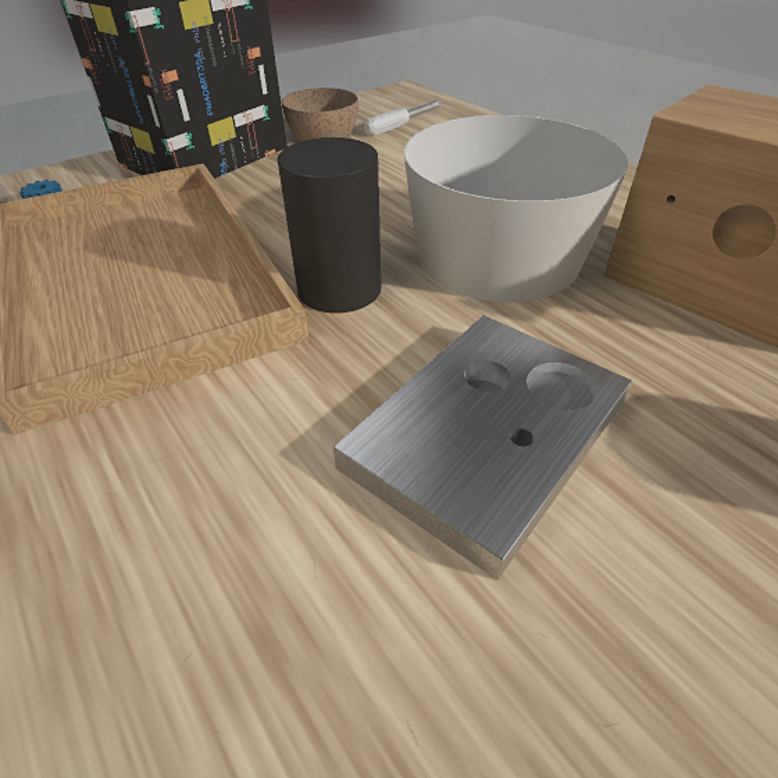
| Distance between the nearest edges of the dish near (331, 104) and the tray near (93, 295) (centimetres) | 11.9 |
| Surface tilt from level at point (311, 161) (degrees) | 0 |
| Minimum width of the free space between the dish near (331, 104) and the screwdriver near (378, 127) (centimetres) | 0.9 |
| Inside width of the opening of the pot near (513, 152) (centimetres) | 13.7 |
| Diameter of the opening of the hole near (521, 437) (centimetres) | 1.1 |
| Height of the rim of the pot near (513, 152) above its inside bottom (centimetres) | 7.2 |
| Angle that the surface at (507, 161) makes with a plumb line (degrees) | 9 |
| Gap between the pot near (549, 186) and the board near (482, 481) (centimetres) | 3.5 |
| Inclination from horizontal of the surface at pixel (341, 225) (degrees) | 90 |
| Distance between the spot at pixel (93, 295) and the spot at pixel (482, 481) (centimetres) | 28.3 |
